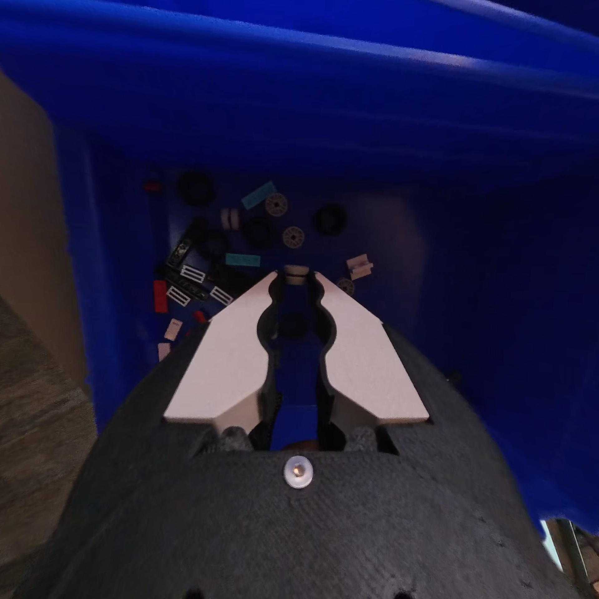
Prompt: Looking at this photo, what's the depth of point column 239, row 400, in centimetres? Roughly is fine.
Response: 7 centimetres

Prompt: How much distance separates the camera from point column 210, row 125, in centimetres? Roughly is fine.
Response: 12 centimetres

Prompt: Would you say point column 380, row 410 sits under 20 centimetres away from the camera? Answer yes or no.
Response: yes

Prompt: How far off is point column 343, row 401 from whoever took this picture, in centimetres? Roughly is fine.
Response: 7 centimetres

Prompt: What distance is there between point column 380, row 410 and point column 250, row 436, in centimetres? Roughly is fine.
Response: 15 centimetres

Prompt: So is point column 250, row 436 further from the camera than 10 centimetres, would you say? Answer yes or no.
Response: yes

